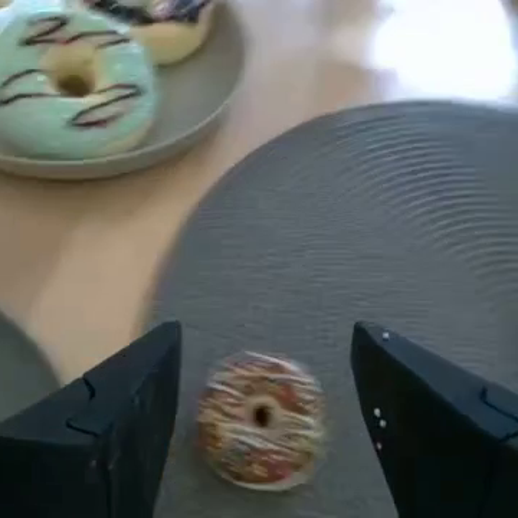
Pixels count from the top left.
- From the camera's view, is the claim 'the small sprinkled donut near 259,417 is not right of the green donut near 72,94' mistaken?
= yes
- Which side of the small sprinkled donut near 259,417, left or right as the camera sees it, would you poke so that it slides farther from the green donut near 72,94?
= left
